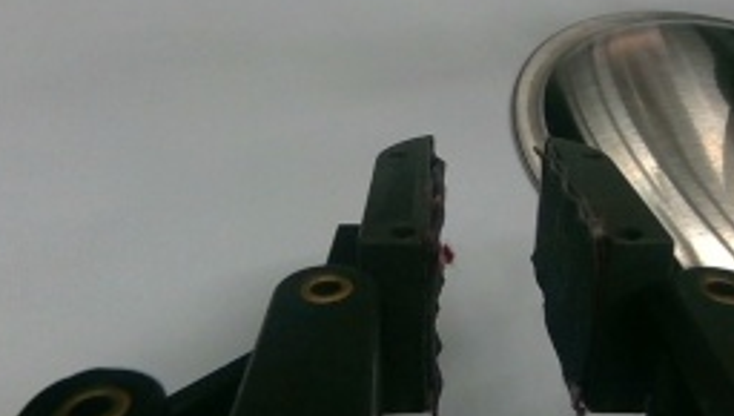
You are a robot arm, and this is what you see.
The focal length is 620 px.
<question>Find the depth of the surface at (27, 371). A rough figure will do. Tell me briefly.</question>
<answer>Approximately 129mm.</answer>
<question>Can you see whether the surface at (506, 360) or the surface at (408, 96) is farther from the camera? Answer in a sentence.</question>
<answer>The surface at (408, 96) is further away.</answer>
<question>Report the depth value at the surface at (463, 334). A rough figure will do. Tell me briefly.</question>
<answer>Depth: 137mm.</answer>
<question>how far away is the surface at (113, 319) from the camera in this shot
A rough figure will do. Tell me briefly.</question>
<answer>137mm, roughly.</answer>
<question>I need to know if the surface at (514, 119) is closer than 100mm to the camera. Answer yes or no.</question>
<answer>no</answer>
<question>How far from the camera would you say the surface at (27, 1) is? A rough figure will do. Tell me briefly.</question>
<answer>214mm from the camera.</answer>
